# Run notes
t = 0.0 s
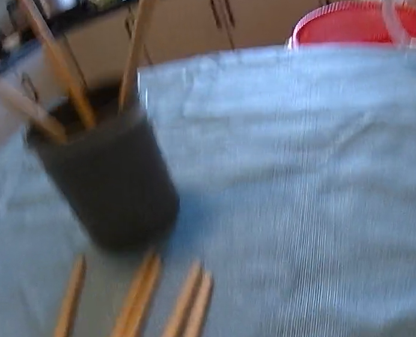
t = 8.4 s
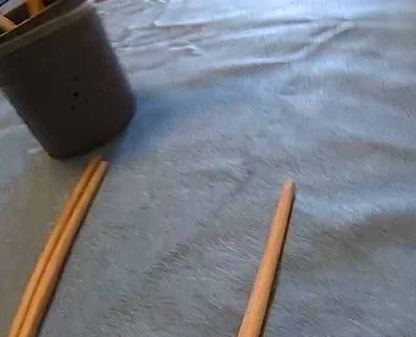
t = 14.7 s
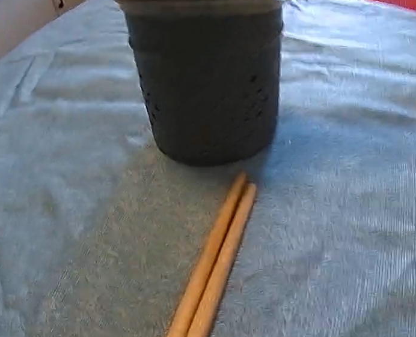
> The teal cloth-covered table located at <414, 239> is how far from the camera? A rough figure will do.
15 centimetres.
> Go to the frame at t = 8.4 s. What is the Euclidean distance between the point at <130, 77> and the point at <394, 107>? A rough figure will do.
20 centimetres.
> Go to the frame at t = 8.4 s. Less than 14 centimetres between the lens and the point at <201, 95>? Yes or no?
No.
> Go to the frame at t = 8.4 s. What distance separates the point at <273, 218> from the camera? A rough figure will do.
16 centimetres.
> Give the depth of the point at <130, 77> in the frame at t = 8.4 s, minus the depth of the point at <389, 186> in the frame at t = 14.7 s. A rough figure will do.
11 centimetres.
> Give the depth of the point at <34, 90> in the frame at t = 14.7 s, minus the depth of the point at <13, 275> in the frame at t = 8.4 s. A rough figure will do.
14 centimetres.
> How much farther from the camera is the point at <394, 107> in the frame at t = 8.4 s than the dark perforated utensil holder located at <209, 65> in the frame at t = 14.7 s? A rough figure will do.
4 centimetres.
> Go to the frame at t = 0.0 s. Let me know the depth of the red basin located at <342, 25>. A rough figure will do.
81 centimetres.
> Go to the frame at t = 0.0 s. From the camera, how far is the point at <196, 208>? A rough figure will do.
27 centimetres.
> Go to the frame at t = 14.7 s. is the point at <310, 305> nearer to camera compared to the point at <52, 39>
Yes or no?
Yes.
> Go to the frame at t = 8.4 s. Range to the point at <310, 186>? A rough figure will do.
17 centimetres.
